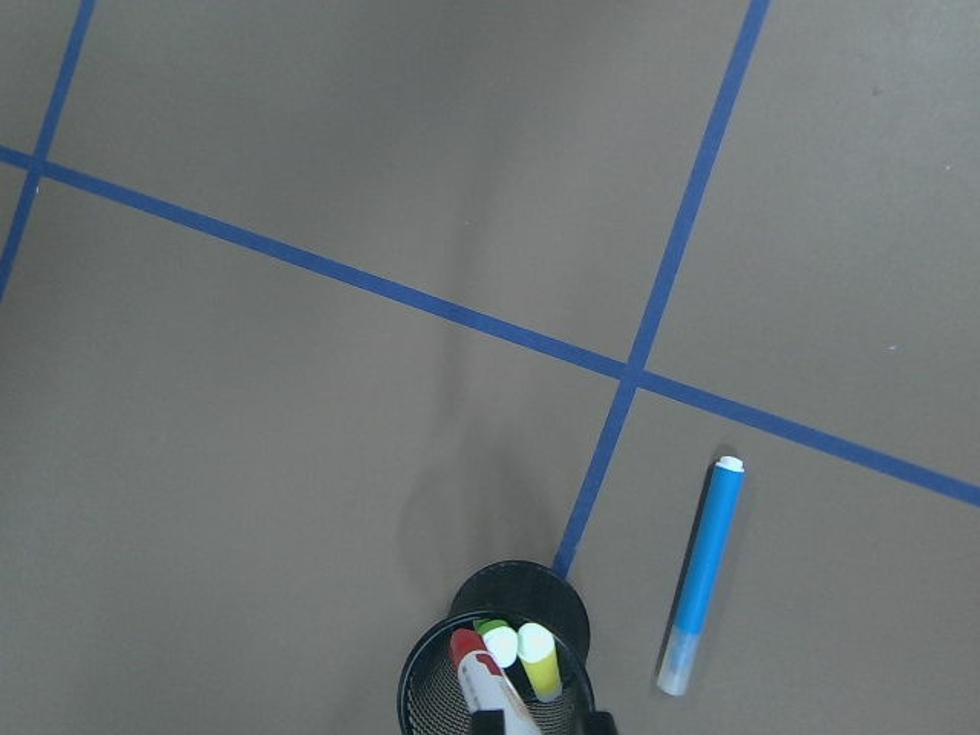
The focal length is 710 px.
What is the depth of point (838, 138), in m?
0.384
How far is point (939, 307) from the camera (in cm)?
37.7
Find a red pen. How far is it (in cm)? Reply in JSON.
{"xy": [486, 674], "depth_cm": 22.4}
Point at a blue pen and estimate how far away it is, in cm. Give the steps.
Position in the image: (700, 581)
Endpoints: (669, 692), (733, 457)
Apparent size = sqrt((733 - 669)^2 + (692 - 457)^2) = 244 px
Real size ≈ 13.4 cm
Depth = focal length * real size / apparent size = 710 * 13.4 / 244 = 39.0 cm
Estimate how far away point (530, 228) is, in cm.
40.9
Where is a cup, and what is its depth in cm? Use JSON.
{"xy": [427, 691], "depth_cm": 34.2}
